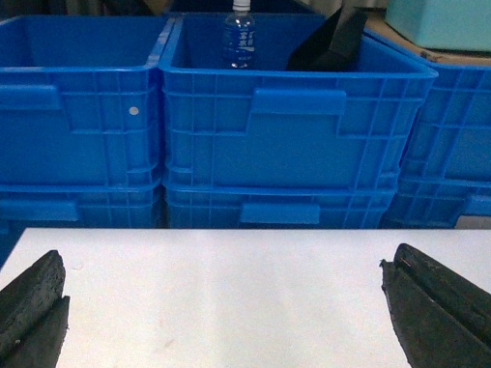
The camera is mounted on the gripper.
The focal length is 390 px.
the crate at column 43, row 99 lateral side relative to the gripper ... Left
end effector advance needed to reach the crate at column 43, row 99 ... 0.340 m
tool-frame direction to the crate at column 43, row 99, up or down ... Down
